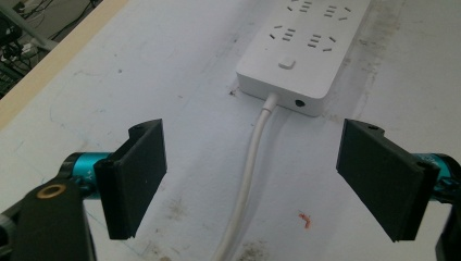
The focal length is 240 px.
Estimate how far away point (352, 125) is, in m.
0.10
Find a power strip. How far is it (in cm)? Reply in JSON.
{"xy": [290, 62], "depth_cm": 21.0}
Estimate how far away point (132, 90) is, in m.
0.28
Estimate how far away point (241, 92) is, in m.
0.24
